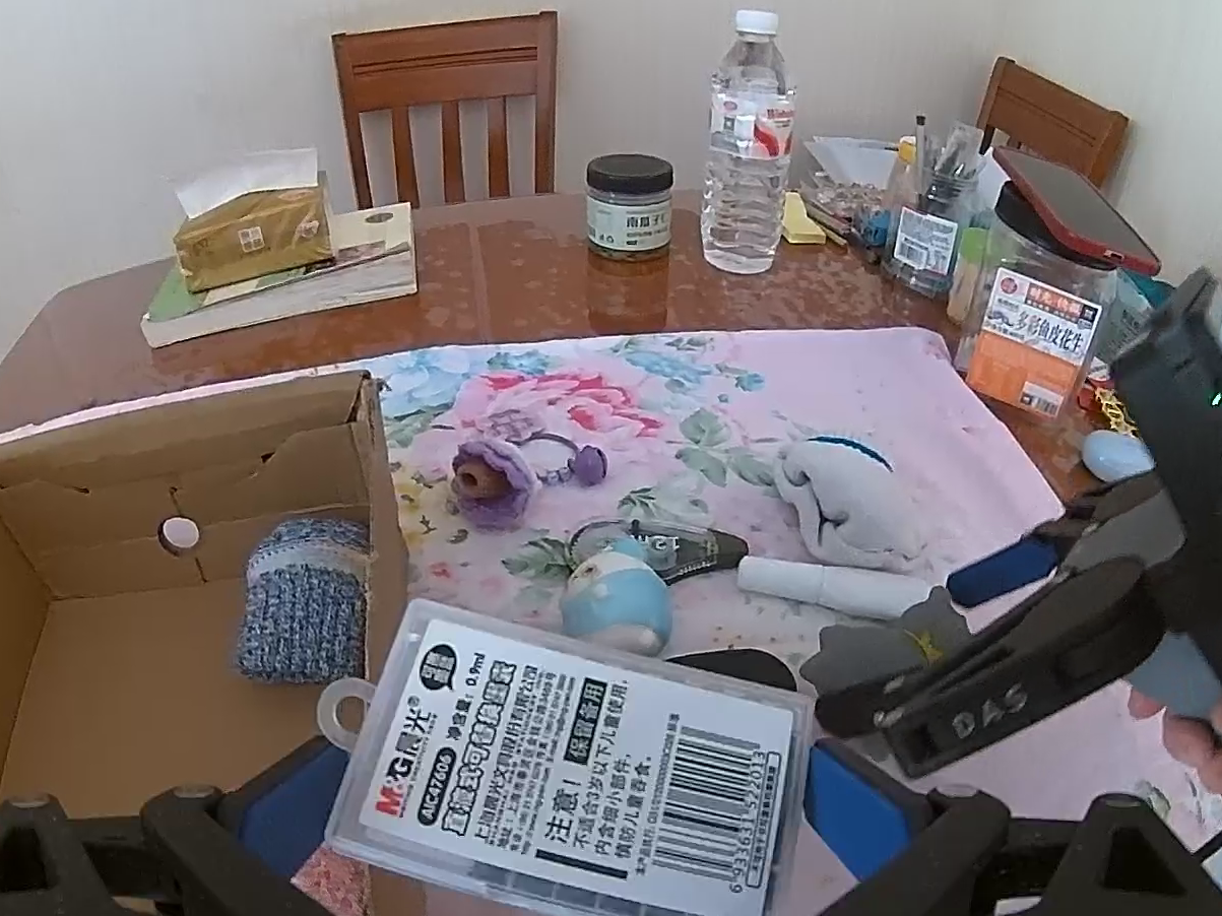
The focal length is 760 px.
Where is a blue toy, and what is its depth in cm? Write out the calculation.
Position in the image: (617, 601)
Opposite edges: (569, 581), (672, 605)
Span in pixels = sqrt((672 - 569)**2 + (605 - 581)**2) = 106 px
Real span ~ 4.3 cm
Depth = focal length * real span / span in pixels = 760 * 4.3 / 106 = 30.8 cm
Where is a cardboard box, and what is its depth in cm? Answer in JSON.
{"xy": [41, 647], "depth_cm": 32.6}
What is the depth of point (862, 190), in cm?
70.1
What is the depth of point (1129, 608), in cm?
15.4
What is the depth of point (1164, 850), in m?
0.067
